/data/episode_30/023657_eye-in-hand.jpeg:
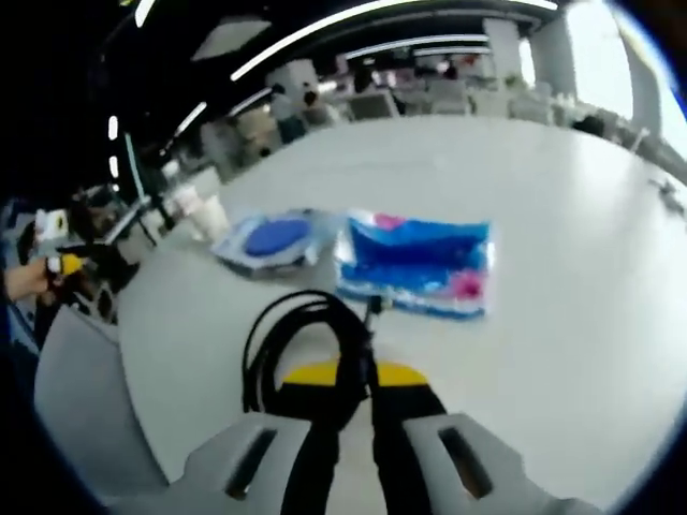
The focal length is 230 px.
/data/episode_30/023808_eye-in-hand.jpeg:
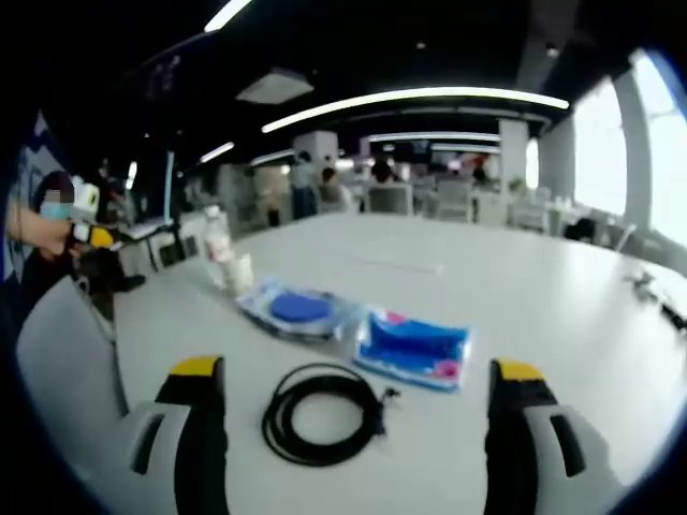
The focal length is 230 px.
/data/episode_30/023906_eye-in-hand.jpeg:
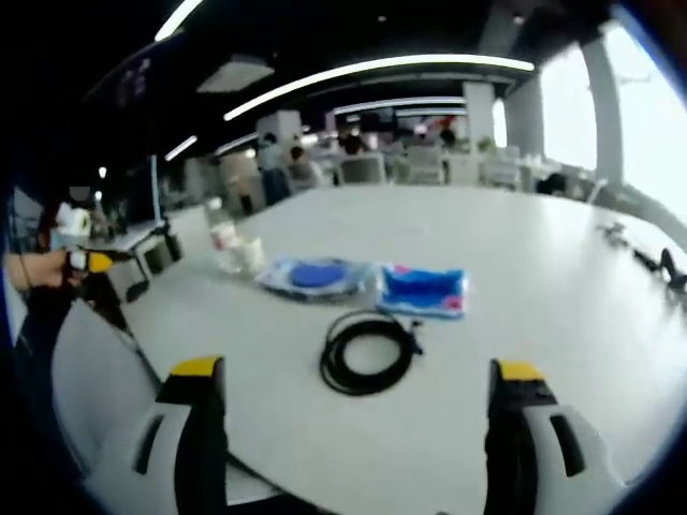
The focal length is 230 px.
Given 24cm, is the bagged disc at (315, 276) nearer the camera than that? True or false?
False

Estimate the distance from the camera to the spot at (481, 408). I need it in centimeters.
Roughly 16.7cm

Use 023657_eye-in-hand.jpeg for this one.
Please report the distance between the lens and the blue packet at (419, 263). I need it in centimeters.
Roughly 18.8cm

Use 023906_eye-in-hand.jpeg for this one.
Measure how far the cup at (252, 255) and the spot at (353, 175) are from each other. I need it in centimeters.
Roughly 181.5cm

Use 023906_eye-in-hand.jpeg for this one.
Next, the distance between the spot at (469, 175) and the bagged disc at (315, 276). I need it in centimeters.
Roughly 304.2cm

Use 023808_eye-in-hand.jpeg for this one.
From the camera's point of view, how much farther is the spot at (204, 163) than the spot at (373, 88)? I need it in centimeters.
Roughly 89.7cm

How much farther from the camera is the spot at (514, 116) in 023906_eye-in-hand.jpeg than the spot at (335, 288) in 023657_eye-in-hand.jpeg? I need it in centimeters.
329.8cm

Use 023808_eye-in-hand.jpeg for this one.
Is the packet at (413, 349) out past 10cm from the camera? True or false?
True

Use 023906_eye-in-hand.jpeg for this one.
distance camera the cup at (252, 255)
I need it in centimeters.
Roughly 42.6cm

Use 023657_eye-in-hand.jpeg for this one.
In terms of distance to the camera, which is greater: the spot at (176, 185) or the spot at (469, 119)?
The spot at (469, 119)

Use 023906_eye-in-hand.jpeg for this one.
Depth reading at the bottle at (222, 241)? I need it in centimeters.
Roughly 44.4cm

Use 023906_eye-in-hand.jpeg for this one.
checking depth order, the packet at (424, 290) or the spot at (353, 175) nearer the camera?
The packet at (424, 290)

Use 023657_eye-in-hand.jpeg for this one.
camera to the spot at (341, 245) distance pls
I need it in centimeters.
Roughly 20.3cm

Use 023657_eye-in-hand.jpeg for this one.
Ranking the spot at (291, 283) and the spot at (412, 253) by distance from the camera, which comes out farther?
The spot at (291, 283)

